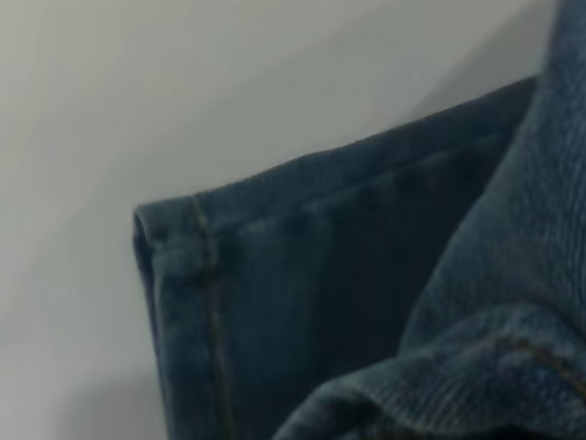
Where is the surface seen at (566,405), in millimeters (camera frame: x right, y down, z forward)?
(33, 23, 113)

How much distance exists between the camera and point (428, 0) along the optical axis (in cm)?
31.6

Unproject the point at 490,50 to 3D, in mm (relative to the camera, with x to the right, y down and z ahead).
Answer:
(66, -56, 312)

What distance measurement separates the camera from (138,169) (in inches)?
11.19

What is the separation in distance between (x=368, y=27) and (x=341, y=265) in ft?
0.29

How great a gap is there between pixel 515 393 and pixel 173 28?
0.711 ft

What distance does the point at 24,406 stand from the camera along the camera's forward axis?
256 millimetres

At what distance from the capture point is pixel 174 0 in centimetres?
30.6

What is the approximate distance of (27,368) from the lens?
0.26 metres

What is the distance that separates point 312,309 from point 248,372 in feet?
0.09

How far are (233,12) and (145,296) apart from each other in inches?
4.04

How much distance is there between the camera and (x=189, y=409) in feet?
0.84

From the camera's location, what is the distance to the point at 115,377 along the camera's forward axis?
26.2 cm

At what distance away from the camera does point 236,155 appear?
289 mm

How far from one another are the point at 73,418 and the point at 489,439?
16.5 cm

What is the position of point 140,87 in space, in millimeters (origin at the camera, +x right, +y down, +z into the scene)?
(-49, -43, 294)

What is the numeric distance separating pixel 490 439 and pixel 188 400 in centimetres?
14.9

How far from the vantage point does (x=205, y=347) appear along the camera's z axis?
26.1cm
